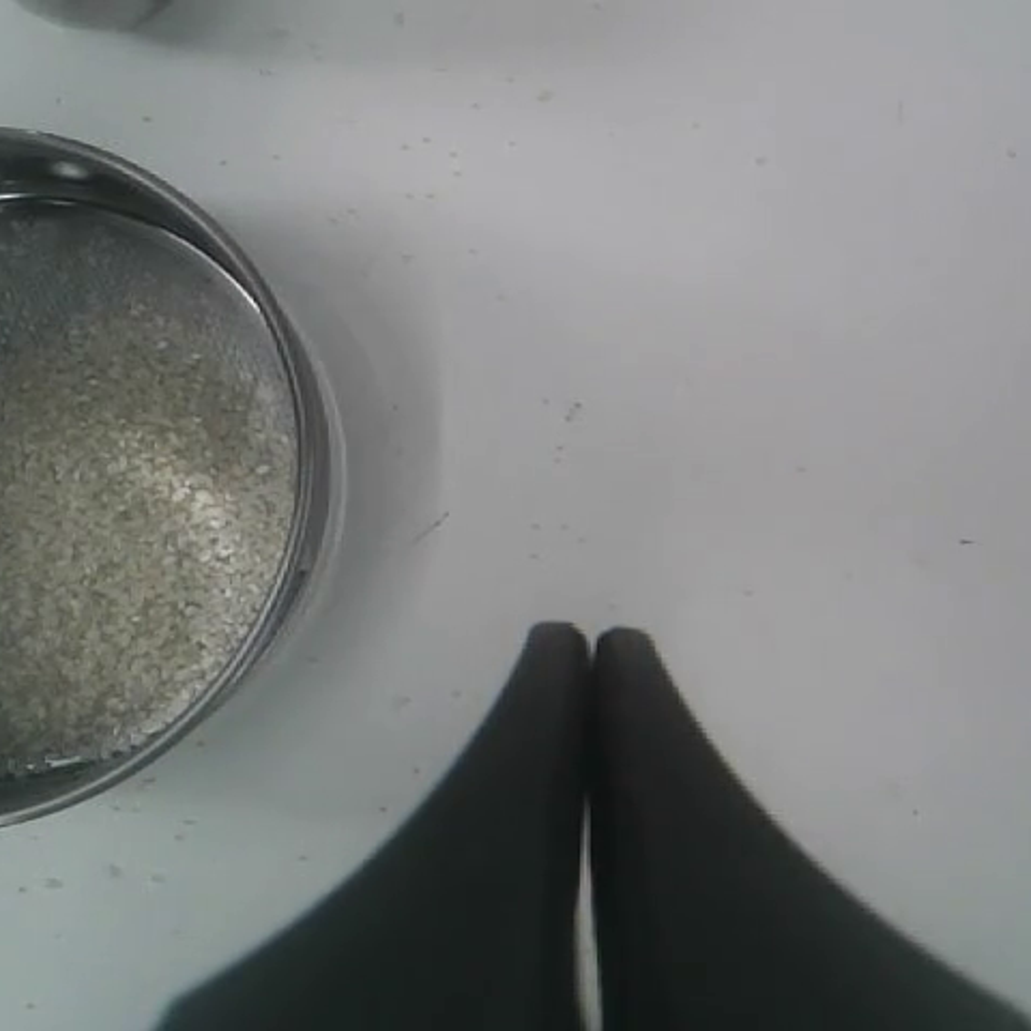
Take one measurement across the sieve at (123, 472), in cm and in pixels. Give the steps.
Physical size ≈ 19.8 cm
Edges: (123, 162), (123, 776)
Size in pixels = 776 - 162 = 614 px
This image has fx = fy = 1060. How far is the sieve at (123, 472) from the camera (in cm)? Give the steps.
Depth = focal length * physical size / size in pixels = 1060 * 19.8 / 614 = 34.2 cm
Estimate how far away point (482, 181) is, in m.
0.40
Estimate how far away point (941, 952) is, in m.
0.35
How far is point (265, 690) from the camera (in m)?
0.37
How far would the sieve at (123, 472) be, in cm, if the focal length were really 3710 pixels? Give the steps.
Depth = focal length * physical size / size in pixels = 3710 * 19.8 / 614 = 119.6 cm
